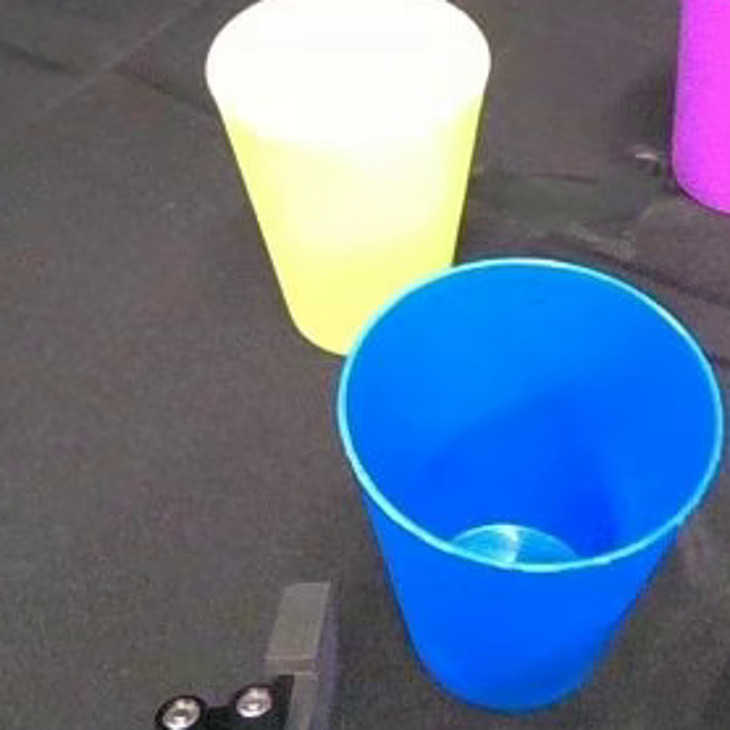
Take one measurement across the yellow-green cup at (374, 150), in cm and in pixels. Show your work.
Real size ~ 5.6 cm
Edges: (250, 195), (480, 113)
Apparent size = sqrt((480 - 250)**2 + (195 - 113)**2) = 244 px
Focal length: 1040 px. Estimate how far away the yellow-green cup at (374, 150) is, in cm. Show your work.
Depth = focal length * real size / apparent size = 1040 * 5.6 / 244 = 23.9 cm
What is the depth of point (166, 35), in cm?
38.0
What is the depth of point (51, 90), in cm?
35.6
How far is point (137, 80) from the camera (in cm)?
36.2
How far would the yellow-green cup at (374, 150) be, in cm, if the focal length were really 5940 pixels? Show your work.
Depth = focal length * real size / apparent size = 5940 * 5.6 / 244 = 136.3 cm
